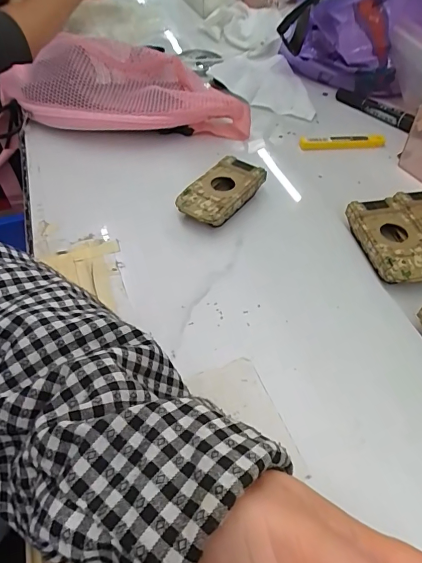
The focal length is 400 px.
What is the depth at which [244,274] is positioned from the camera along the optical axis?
348mm

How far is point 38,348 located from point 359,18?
0.54 metres

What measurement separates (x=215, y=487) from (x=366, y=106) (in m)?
0.55

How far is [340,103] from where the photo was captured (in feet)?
1.84

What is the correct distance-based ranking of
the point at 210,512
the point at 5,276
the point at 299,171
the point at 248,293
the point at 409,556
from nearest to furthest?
the point at 210,512
the point at 409,556
the point at 5,276
the point at 248,293
the point at 299,171

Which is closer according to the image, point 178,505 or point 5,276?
point 178,505

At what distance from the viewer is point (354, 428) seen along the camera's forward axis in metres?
0.27

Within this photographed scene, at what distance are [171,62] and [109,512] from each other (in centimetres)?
48.6

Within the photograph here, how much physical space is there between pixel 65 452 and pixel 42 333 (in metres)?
0.08

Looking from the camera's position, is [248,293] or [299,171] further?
[299,171]

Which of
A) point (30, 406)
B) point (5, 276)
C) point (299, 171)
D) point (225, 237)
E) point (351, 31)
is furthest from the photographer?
point (351, 31)

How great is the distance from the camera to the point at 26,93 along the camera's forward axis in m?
0.48

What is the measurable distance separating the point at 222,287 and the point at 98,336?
13.7cm

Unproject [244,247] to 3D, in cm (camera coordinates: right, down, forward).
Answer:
(3.1, -3.2, 37.1)

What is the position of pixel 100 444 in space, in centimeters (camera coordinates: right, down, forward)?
(-4.2, 6.2, 15.4)

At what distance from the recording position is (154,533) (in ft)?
0.43

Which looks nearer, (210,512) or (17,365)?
(210,512)

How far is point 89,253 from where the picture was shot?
1.203 ft

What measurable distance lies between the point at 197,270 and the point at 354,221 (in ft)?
0.50

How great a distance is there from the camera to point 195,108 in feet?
1.55

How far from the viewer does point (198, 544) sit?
12.8 centimetres

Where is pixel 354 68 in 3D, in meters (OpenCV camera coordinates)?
(0.195, -0.290, 0.548)

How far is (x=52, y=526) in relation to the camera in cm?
14.2
